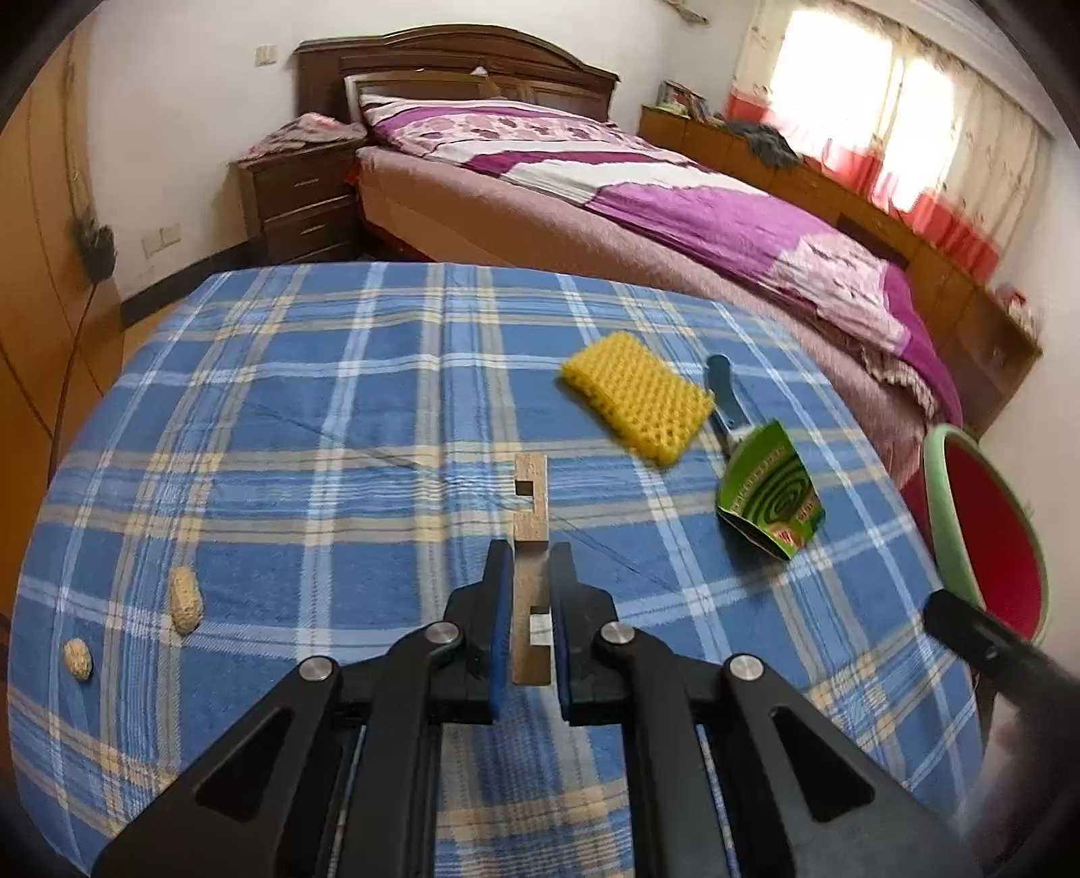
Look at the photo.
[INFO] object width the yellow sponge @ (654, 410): 80 mm
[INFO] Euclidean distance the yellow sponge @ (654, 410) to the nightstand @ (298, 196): 1543 mm
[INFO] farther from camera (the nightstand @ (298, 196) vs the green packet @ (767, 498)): the nightstand
